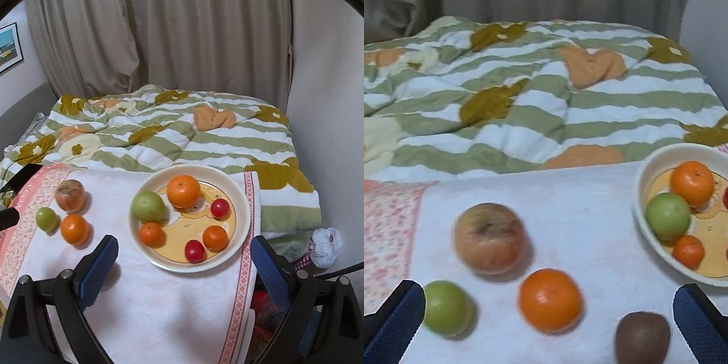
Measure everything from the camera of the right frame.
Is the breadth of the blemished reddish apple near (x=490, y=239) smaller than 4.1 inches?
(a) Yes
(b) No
(a)
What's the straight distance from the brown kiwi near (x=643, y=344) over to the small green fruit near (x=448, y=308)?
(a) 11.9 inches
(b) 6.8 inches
(b)
